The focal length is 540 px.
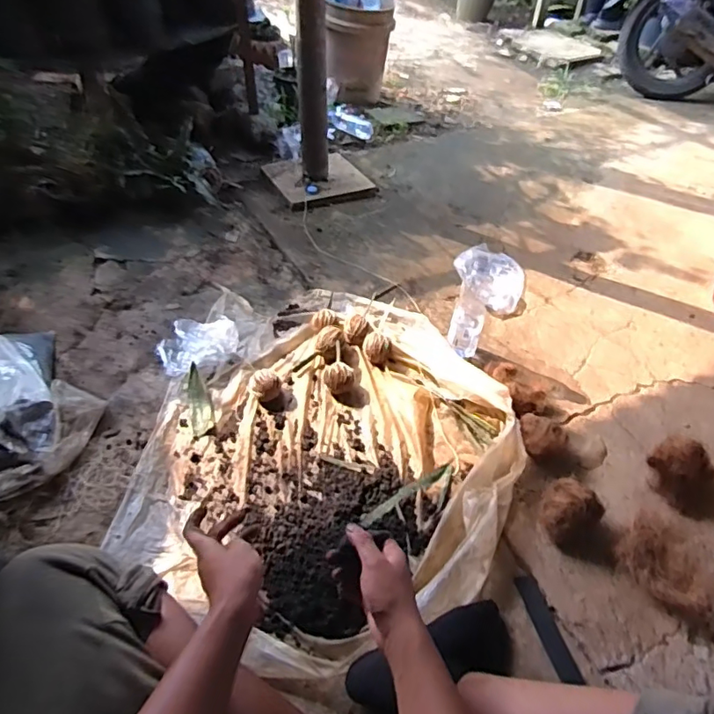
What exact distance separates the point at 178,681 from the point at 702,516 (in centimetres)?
88.0

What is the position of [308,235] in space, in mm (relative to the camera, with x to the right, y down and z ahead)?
(-141, -351, 1565)

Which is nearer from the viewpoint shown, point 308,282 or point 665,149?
point 308,282

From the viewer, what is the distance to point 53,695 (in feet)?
1.625

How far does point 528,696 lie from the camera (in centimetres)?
55.7

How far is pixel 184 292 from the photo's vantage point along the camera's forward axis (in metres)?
1.370

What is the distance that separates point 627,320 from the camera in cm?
133.1

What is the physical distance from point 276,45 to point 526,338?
1.795m

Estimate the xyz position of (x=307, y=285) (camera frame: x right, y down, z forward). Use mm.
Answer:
(-128, -185, 1403)

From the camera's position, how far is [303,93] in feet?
5.187

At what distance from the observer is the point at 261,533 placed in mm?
879

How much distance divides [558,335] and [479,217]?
0.573 metres

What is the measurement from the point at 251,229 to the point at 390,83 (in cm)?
148.2

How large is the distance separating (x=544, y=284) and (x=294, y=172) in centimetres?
88.4

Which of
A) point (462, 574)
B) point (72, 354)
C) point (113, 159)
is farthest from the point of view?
point (113, 159)

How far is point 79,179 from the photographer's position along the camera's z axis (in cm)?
145.9

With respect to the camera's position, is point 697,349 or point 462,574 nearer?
point 462,574

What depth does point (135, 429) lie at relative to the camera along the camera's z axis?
104.1 cm

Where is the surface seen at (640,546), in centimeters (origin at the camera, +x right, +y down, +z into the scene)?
(44.3, 29.6, 84.7)

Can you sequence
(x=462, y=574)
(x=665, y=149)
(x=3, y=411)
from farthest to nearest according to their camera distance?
1. (x=665, y=149)
2. (x=3, y=411)
3. (x=462, y=574)

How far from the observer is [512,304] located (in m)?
1.343

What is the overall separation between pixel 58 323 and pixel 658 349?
140.4 cm

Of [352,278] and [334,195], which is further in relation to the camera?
[334,195]
